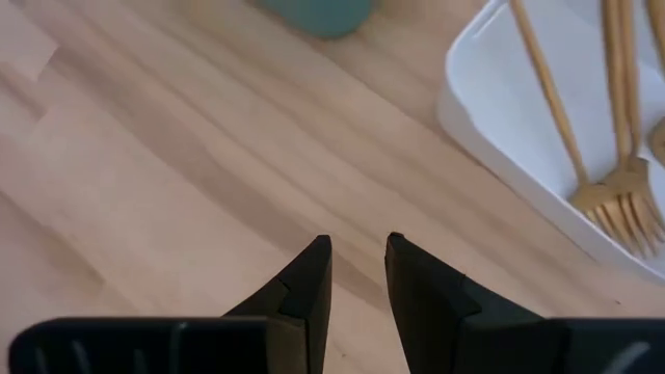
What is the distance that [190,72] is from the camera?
0.911 feet

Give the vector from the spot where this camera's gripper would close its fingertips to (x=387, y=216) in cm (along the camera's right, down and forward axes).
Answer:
(3.2, 0.3, 14.3)

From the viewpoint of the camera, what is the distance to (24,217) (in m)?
0.289

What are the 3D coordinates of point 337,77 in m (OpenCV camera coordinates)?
(0.006, -0.086, 0.263)

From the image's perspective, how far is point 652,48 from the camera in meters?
0.220

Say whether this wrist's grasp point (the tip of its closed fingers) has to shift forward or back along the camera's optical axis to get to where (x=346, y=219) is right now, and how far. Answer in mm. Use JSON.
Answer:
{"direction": "forward", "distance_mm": 147}

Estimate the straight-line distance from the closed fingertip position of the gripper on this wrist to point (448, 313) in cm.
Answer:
4.7

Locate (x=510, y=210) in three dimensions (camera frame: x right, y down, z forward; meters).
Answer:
(0.131, 0.016, 0.242)

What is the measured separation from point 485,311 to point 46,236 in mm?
353

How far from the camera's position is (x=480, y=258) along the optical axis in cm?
24.3

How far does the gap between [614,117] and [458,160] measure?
0.093 m

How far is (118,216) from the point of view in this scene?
0.914ft

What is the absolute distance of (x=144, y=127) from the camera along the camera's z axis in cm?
28.0

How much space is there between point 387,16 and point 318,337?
0.840 ft

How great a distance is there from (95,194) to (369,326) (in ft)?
0.820

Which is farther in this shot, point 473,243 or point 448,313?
point 473,243

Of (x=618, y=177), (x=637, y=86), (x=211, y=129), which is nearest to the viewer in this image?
(x=637, y=86)

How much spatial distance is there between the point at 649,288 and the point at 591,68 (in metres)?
0.157

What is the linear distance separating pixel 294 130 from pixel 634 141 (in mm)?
226

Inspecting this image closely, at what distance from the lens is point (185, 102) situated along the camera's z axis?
277mm

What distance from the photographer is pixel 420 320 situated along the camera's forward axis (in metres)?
0.079

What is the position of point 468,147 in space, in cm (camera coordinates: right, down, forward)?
(9.8, -2.9, 23.9)

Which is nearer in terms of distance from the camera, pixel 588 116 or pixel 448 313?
pixel 448 313

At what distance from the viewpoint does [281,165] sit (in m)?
0.264

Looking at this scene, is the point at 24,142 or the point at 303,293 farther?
the point at 24,142

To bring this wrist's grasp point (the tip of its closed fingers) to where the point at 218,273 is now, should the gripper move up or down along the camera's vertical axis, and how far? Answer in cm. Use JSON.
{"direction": "down", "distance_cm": 4.9}

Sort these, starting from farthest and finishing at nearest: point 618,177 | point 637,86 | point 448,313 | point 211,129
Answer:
point 211,129
point 618,177
point 637,86
point 448,313
